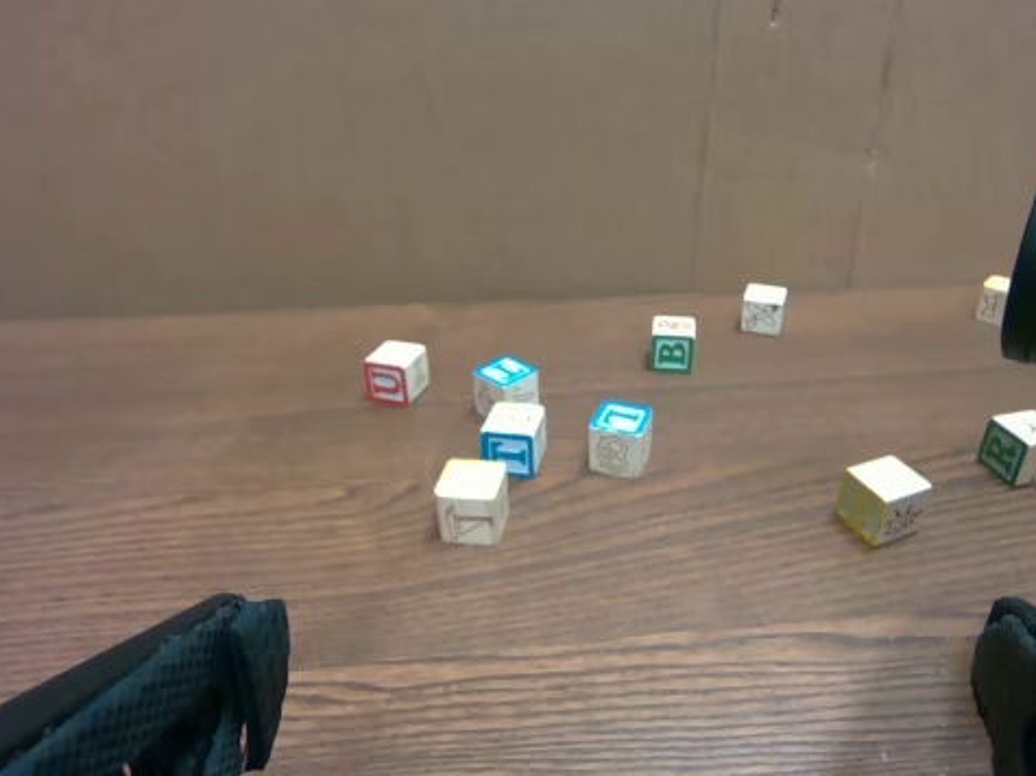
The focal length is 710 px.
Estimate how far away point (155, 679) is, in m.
0.074
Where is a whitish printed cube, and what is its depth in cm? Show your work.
Location: (884, 495)
Edges: (846, 473), (915, 524)
Apparent size = sqrt((915 - 846)^2 + (524 - 473)^2) = 86 px
Actual size: about 4.2 cm
Distance = focal length * actual size / apparent size = 710 * 4.2 / 86 = 34.7 cm
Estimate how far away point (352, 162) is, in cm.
58.0
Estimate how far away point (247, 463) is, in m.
0.412
